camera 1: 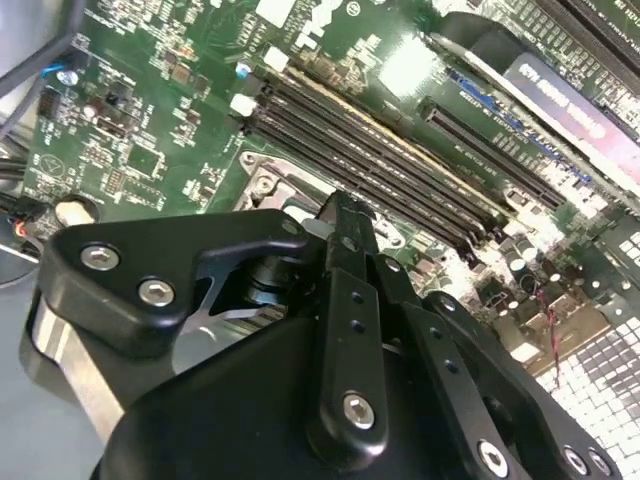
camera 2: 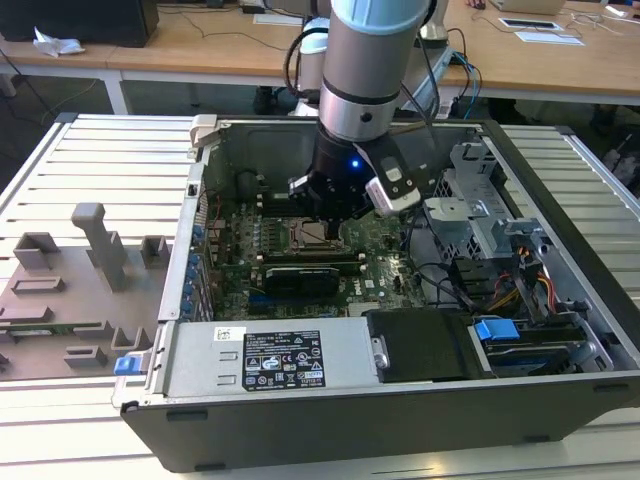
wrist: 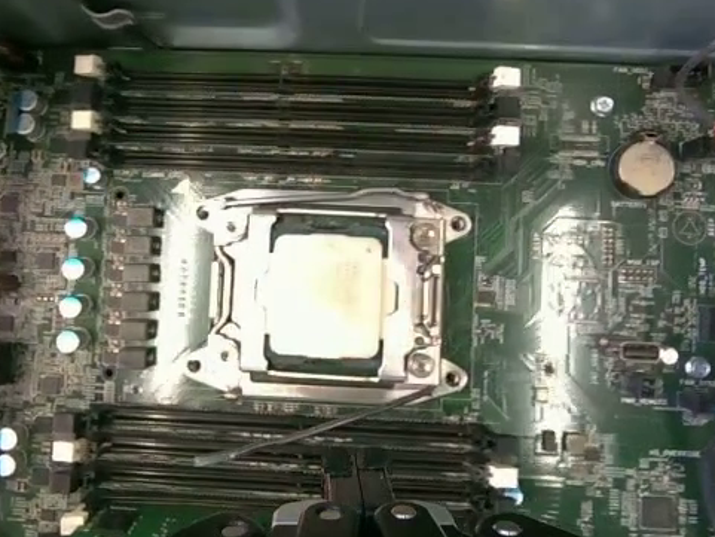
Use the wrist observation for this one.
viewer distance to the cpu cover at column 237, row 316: 21.0cm.
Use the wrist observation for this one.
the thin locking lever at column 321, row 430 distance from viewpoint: 21.3cm.
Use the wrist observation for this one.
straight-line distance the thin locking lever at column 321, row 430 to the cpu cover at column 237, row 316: 5.1cm.
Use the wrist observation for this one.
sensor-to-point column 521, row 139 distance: 22.2cm.
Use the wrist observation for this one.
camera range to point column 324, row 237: 21.0cm.
